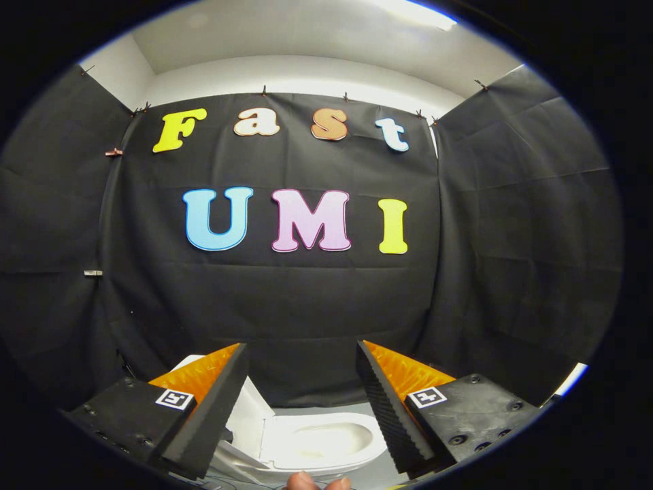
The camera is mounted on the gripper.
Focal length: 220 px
Operator: Which is at a greater distance from the camera, the point at (203, 122) or the point at (409, 99)?
Robot: the point at (409, 99)
Operator: Which is at a greater distance from the camera, the point at (405, 307) or the point at (262, 349)?
Robot: the point at (405, 307)
Operator: Range to the point at (267, 161), in mm?
Robot: 976 mm
Operator: camera to the point at (383, 247) distance pls
[mm]
Robot: 1074 mm
Operator: How far does the point at (346, 401) lie from the point of view of this shot, in mm?
Robot: 999 mm
Operator: Based on this photo, what's the distance between the point at (203, 122) and the point at (409, 99), in mm?
Robot: 1426 mm
Operator: Measure the point at (383, 247) to the point at (346, 401), straight line. [mm]
Robot: 1044 mm
Operator: Tell me how far it is between the point at (267, 161) and the point at (262, 349). [mm]
Robot: 1014 mm
